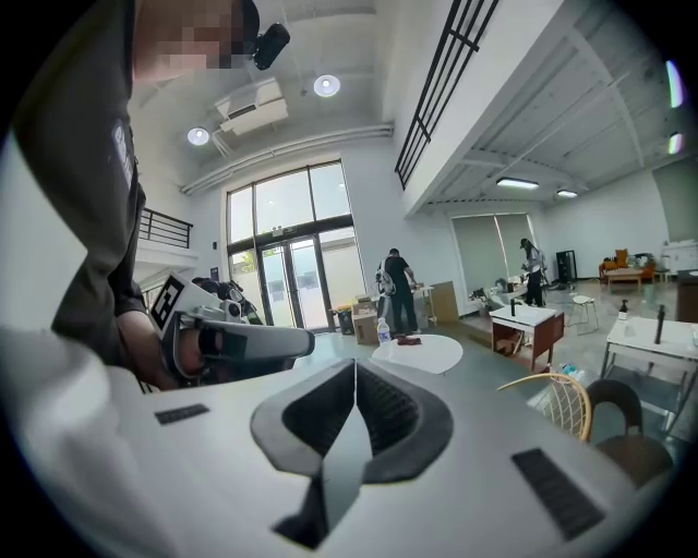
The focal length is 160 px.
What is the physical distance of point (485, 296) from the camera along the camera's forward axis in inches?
144.94

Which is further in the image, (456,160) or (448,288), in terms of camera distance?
(448,288)

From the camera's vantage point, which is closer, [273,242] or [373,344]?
[373,344]

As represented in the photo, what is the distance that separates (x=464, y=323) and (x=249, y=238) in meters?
5.599

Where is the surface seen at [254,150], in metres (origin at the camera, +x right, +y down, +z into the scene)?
(-2.634, -3.378, 3.378)

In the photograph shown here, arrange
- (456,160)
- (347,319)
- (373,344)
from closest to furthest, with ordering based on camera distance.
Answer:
(456,160), (373,344), (347,319)

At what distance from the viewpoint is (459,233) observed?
3806 millimetres

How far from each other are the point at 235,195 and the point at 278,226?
1.981 metres

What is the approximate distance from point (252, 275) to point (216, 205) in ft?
8.001

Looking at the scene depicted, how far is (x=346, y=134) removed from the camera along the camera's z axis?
3.415 meters

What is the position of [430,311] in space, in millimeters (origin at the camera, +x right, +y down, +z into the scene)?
(1633, 729, 3256)

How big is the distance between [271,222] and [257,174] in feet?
4.982

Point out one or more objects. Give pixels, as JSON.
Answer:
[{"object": "wire chair", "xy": [562, 404]}]

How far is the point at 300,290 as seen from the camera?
3866 millimetres

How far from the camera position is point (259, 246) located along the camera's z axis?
151.66 inches

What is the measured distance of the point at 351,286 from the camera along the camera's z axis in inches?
152.33

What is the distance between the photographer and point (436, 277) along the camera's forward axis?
11.862 ft

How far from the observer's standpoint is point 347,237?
12.858 ft
